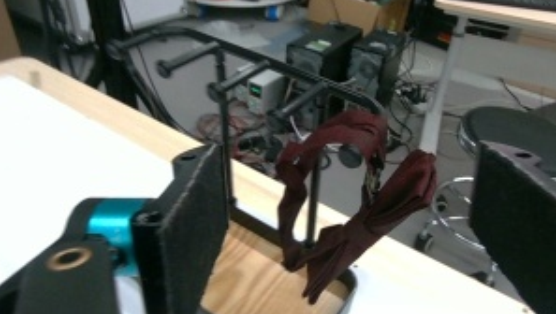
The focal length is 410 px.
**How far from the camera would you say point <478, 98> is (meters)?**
2.096

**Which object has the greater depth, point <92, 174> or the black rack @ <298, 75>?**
point <92, 174>

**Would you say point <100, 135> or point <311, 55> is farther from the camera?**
point <311, 55>

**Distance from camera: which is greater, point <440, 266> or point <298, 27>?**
point <298, 27>

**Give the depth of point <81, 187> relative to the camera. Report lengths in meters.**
0.444

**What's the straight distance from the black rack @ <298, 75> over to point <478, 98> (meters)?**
2.133

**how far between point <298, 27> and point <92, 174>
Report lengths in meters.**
2.511

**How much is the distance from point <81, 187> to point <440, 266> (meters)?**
0.378

